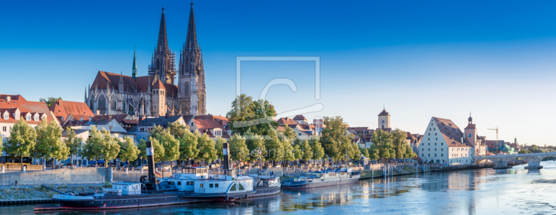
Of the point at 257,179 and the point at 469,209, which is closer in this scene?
the point at 469,209

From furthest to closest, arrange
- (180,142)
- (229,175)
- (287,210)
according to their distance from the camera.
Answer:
(180,142) → (229,175) → (287,210)

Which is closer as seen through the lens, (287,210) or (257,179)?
(287,210)

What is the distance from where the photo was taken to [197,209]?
49.7 m

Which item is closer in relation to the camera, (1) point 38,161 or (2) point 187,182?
(2) point 187,182

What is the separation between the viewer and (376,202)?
5631cm

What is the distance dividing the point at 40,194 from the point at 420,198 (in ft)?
128

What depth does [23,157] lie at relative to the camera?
6556cm

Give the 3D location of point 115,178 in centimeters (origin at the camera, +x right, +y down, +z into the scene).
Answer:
(-1788, 782, 5941)

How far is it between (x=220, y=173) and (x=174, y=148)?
667 cm

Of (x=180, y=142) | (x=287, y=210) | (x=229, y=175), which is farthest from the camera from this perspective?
(x=180, y=142)

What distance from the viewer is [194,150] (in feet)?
237

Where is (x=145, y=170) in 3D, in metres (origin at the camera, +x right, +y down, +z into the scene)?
(-15.41, 7.40, 63.03)

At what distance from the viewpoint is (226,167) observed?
65000 mm

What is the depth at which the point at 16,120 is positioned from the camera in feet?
227

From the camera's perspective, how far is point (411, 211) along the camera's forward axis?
4972cm

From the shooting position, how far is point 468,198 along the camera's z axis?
60.6 meters

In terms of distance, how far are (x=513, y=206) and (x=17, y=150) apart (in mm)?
50517

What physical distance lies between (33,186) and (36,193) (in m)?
1.44

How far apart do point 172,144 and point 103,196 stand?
20.3 meters

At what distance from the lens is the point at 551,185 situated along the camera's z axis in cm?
7700

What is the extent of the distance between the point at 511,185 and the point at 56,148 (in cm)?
6021

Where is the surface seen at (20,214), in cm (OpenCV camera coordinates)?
(-2008, 837, 4222)
